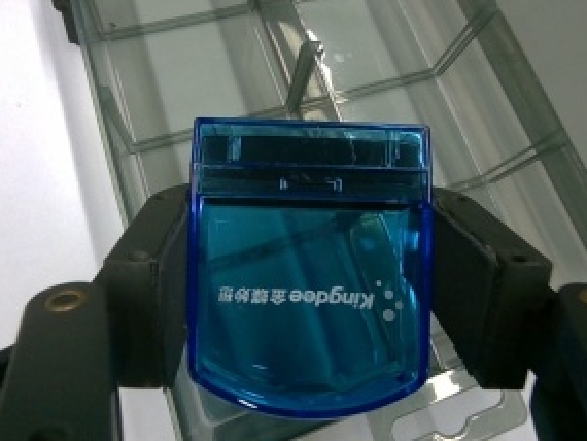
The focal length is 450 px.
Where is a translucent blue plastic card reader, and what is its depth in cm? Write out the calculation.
Location: (309, 221)
Edge pixels: (191, 267), (430, 272)
Size in pixels = sqrt((430 - 191)**2 + (272 - 267)**2) = 239 px
Real size ~ 4.4 cm
Distance = focal length * real size / size in pixels = 450 * 4.4 / 239 = 8.3 cm
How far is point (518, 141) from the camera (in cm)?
16.4
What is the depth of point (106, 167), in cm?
16.0
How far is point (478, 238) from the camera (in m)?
0.08
